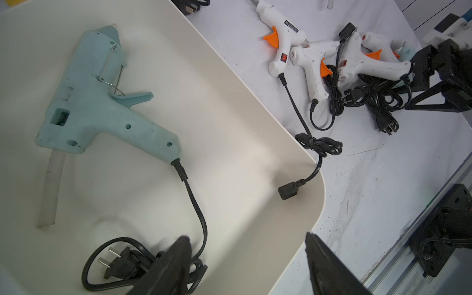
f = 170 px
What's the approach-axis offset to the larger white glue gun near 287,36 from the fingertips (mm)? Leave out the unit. 266
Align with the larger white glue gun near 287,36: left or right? right
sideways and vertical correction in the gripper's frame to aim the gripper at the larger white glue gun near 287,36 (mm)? right 76 and up 119
